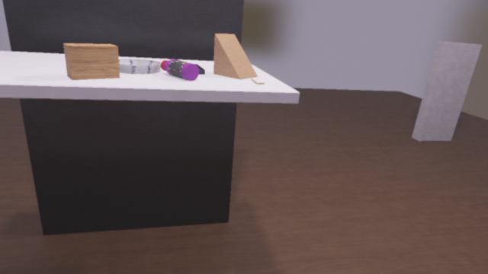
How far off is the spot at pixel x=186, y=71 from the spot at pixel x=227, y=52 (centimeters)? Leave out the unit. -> 17
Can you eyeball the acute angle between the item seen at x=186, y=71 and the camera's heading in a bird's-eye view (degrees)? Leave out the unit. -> 47
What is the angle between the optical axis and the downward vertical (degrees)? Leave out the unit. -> 70
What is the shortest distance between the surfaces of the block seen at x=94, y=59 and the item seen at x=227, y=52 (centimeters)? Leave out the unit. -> 27
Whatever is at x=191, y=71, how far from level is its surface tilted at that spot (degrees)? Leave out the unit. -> 90
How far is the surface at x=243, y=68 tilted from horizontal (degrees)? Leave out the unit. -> 48
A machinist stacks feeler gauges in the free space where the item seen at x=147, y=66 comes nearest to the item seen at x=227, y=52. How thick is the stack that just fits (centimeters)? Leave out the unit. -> 15
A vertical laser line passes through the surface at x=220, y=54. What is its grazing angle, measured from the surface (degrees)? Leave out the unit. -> 1
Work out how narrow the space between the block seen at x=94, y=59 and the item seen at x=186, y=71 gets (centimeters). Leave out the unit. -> 12
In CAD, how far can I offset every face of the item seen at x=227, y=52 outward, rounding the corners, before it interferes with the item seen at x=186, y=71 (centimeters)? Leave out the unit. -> 11
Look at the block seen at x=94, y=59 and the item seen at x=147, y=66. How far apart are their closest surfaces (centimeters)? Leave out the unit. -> 3
